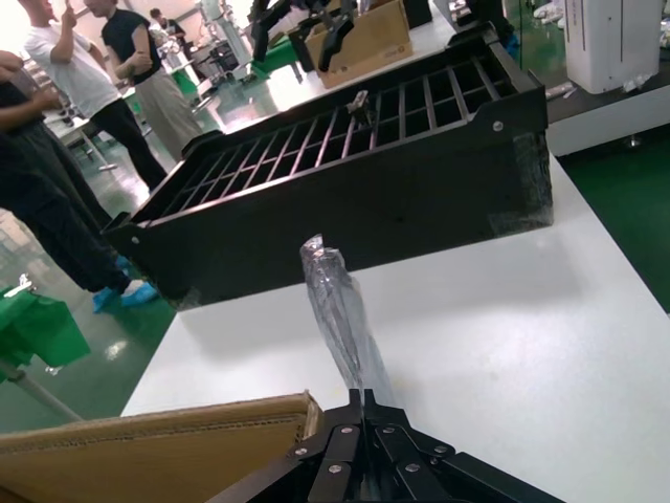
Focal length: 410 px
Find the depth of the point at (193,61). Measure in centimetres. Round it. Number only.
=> 681
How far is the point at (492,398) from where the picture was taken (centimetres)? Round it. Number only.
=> 35
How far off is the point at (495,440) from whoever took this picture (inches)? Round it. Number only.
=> 13
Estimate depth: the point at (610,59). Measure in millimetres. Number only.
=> 1445
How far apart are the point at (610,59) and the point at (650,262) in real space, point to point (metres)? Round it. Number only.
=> 0.76
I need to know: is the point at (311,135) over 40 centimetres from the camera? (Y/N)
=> Y.
